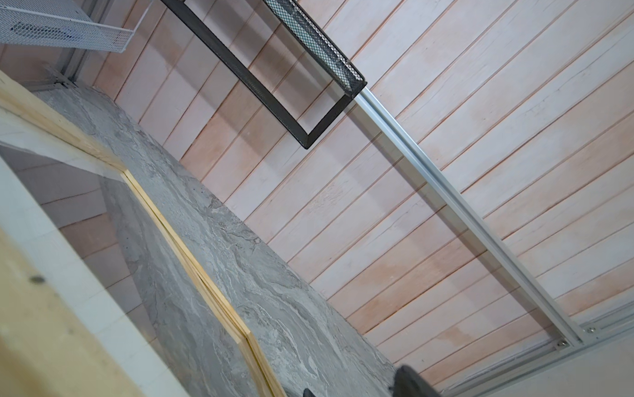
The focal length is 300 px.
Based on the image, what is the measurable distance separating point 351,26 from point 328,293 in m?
0.56

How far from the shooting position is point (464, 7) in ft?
1.98

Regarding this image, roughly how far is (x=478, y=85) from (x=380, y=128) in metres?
0.18

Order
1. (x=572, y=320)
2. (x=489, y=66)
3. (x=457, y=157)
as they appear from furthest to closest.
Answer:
(x=572, y=320), (x=457, y=157), (x=489, y=66)

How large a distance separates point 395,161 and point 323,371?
0.42 m

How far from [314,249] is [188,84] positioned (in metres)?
0.45

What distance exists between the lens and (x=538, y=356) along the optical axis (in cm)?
81.4

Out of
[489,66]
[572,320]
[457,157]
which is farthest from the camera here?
[572,320]

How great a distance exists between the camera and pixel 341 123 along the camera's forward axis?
66.2 centimetres

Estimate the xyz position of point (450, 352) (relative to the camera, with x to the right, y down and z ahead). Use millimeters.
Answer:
(336, 375, 855)

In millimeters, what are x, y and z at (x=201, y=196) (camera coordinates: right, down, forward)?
(-262, -3, 652)

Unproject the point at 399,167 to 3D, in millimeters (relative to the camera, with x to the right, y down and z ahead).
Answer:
(166, -60, 695)

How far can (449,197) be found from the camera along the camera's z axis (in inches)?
26.42

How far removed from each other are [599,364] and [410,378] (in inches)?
36.53

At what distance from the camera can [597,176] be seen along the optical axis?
708 mm

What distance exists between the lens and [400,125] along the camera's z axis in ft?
2.03

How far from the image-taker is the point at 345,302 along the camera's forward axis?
0.80 meters

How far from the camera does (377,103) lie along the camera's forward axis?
0.60 meters

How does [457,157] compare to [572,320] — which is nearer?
[457,157]

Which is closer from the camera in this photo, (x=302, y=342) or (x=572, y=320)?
(x=302, y=342)

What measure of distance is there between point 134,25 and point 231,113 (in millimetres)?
252

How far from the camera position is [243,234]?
27.09 inches

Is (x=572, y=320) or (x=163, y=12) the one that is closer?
(x=163, y=12)
